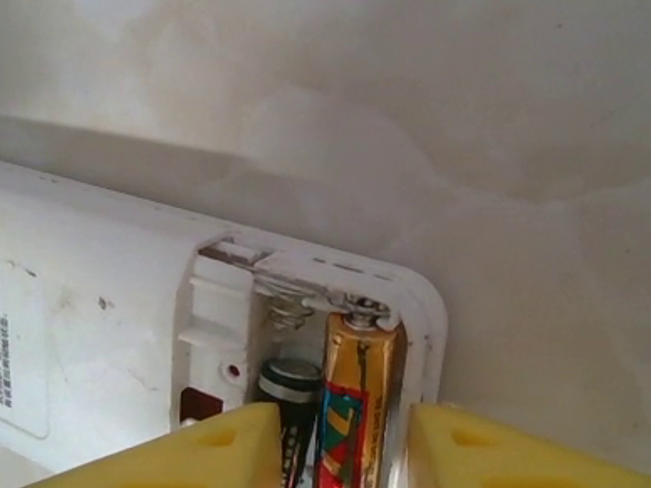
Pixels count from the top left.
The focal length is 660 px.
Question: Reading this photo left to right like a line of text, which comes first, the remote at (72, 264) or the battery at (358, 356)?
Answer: The remote

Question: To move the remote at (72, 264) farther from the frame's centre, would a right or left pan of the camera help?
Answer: Right

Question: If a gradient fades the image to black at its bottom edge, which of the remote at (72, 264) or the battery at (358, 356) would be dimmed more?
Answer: The battery

